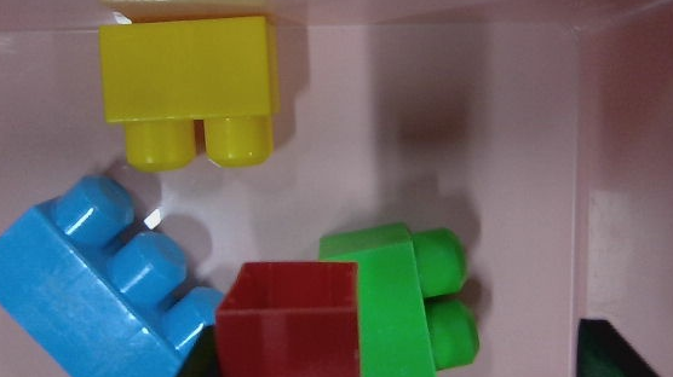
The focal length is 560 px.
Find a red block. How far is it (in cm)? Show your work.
Position in the image: (287, 319)
Endpoints: (217, 341), (357, 341)
Size in the image = 357 - 217 = 140 px
True size ~ 3.2 cm
Depth = focal length * true size / size in the image = 560 * 3.2 / 140 = 12.8 cm
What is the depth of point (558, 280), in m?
0.257
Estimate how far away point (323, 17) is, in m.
0.228
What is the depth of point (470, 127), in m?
0.250
